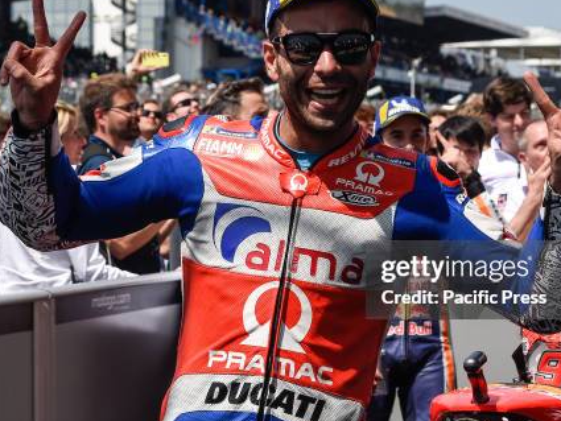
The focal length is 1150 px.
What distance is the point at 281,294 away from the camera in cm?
253

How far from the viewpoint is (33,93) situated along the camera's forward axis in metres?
2.31

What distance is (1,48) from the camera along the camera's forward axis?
3708 cm

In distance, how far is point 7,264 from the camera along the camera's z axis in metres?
5.10

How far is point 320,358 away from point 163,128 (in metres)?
0.90

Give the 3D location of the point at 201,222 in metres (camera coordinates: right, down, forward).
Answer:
(-0.18, 0.03, 2.64)

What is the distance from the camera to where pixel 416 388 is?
4785mm

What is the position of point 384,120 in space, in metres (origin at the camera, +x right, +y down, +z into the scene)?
(0.51, -0.44, 5.59)

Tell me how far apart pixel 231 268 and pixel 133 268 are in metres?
3.68

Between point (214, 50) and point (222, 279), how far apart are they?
5066 centimetres

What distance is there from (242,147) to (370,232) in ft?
1.18

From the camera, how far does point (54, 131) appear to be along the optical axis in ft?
7.87

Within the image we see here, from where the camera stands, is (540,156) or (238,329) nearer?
(238,329)

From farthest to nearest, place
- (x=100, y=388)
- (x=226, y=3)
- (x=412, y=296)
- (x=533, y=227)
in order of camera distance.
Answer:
(x=226, y=3)
(x=100, y=388)
(x=412, y=296)
(x=533, y=227)

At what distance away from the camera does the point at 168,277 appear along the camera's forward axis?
5.47 meters

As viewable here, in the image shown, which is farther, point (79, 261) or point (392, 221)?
point (79, 261)

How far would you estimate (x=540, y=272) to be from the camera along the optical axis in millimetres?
2419

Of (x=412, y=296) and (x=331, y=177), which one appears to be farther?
(x=412, y=296)

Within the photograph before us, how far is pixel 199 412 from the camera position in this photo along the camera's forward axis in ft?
8.29

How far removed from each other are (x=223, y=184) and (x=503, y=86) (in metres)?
4.70

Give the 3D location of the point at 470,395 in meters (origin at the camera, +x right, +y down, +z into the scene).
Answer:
(0.44, 0.43, 2.70)

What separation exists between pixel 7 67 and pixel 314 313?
0.83 m

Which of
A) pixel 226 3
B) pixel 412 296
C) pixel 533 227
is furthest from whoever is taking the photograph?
pixel 226 3
